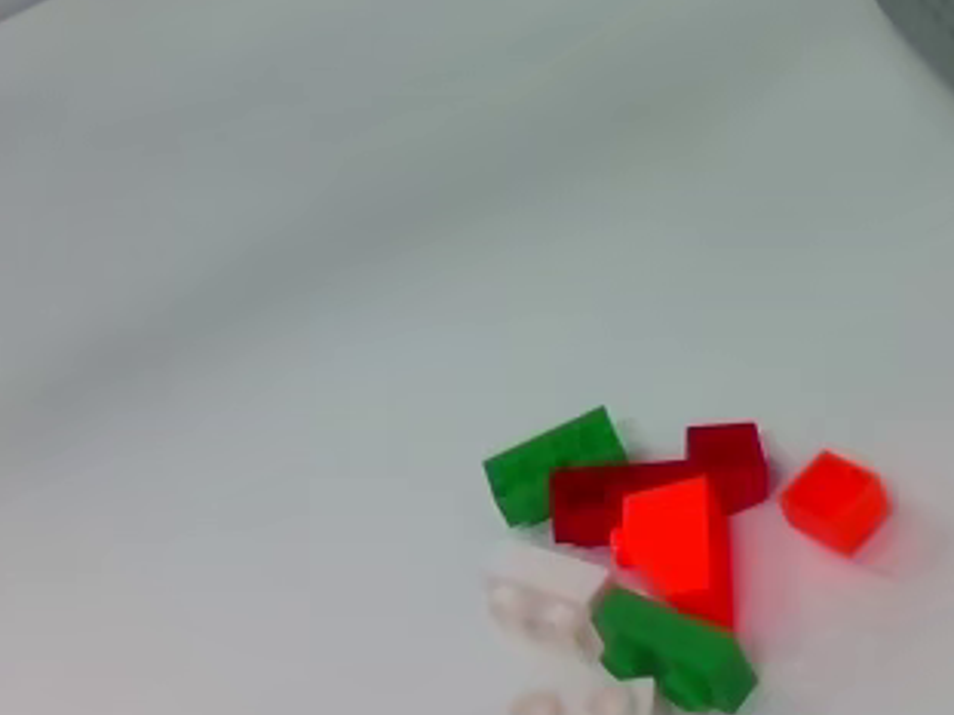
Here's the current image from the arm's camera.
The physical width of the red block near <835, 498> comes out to 19 mm.
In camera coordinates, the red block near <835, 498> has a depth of 383 mm.
